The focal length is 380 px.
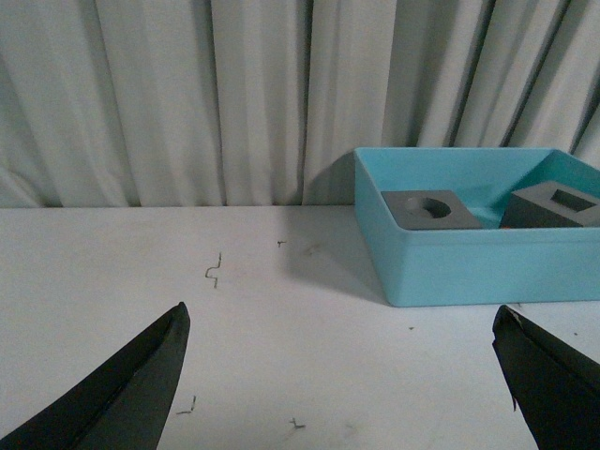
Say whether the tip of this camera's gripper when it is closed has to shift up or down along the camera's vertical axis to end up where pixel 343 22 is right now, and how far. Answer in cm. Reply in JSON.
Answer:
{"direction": "up", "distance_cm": 27.1}

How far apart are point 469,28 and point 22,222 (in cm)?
68.5

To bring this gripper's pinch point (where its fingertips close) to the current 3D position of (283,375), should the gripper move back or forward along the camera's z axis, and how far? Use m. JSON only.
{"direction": "forward", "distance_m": 0.240}

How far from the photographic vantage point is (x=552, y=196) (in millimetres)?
477

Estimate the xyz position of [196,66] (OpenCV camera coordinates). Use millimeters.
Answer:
(-136, -216, 489)

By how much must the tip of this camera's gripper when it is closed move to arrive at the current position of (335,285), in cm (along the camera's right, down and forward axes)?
(3.4, 4.5, 34.9)

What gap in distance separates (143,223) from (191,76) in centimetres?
22.5

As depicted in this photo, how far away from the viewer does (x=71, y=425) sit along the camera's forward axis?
0.201 ft

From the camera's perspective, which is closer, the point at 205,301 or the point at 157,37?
the point at 205,301

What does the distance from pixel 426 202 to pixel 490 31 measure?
0.25 metres

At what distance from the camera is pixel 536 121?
55.1 cm

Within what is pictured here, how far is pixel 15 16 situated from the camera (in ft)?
1.45

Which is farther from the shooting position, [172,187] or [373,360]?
[172,187]

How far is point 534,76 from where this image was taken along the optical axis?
20.74 inches

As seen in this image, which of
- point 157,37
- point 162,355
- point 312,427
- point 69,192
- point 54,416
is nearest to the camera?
point 54,416

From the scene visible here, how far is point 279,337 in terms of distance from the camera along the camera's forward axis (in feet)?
1.25

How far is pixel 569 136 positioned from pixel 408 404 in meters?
0.51

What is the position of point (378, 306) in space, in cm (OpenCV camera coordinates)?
(8.9, 8.5, 42.3)

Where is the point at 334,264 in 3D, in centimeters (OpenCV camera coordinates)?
(4.5, 4.4, 48.4)

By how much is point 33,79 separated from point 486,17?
0.59 meters

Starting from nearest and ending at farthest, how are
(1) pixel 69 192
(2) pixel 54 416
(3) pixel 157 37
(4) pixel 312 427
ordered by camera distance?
(2) pixel 54 416, (4) pixel 312 427, (3) pixel 157 37, (1) pixel 69 192

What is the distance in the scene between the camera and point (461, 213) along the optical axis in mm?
432

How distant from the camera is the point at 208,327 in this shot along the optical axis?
1.288 feet

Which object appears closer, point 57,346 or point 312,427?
point 312,427

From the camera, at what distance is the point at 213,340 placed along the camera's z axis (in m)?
0.38

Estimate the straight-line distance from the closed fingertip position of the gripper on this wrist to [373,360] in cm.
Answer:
28.3

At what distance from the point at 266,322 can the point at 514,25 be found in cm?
47.8
